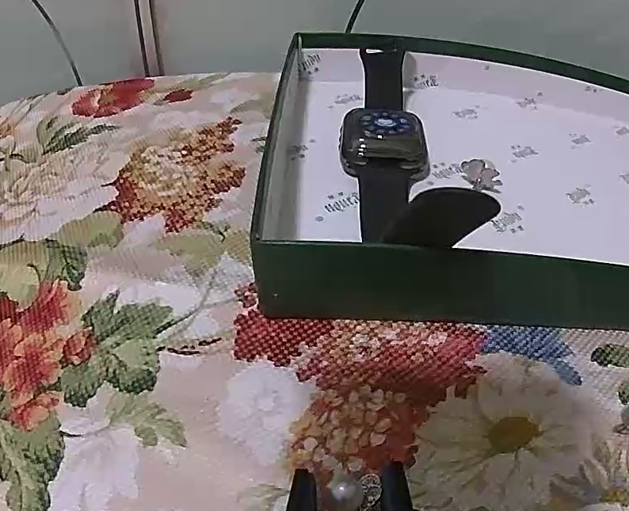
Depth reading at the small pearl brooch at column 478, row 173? It's 231 millimetres away.
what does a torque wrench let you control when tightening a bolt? it lets you control how much turning force you put on the bolt.
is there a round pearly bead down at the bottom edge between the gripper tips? yes, there is
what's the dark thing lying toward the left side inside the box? it's a black smartwatch with its strap.
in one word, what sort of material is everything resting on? fabric
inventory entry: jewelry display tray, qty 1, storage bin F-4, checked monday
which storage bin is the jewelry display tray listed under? the jewelry display tray is listed under bin F-4.
